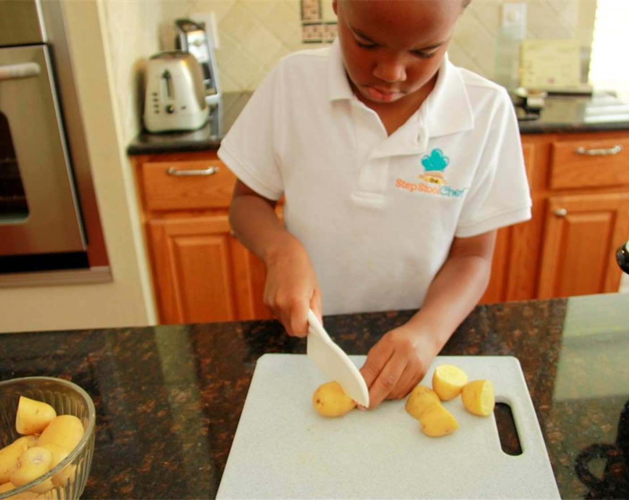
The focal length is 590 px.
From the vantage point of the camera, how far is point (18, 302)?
1838 mm

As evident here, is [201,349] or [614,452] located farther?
[201,349]

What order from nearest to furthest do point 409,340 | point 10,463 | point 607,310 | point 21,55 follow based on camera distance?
point 10,463, point 409,340, point 607,310, point 21,55

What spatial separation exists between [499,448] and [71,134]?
141cm

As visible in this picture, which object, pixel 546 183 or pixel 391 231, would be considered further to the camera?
pixel 546 183

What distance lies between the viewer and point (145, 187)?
66.8 inches

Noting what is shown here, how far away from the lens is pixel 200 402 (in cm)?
71

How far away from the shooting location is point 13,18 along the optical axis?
4.91 ft

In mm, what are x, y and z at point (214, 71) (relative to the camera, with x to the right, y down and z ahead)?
(-339, -608, 2018)

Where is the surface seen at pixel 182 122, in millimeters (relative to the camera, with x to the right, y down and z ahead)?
(-385, -375, 1737)

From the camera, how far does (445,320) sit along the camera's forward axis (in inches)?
31.7

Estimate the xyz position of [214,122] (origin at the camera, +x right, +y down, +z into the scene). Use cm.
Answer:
(-31, -40, 184)

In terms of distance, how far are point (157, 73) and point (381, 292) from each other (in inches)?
40.9

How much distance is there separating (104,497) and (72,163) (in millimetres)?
1257

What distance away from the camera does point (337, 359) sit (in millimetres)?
685

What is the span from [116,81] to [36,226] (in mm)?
484

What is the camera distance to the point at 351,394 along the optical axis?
68 cm

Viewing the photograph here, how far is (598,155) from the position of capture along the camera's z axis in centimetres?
170

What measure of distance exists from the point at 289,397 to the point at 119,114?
117 centimetres

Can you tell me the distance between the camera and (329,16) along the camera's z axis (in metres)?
2.06

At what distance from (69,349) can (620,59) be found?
2116mm

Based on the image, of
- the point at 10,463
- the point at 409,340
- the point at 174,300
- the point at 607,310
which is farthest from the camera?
the point at 174,300

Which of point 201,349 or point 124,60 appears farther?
point 124,60
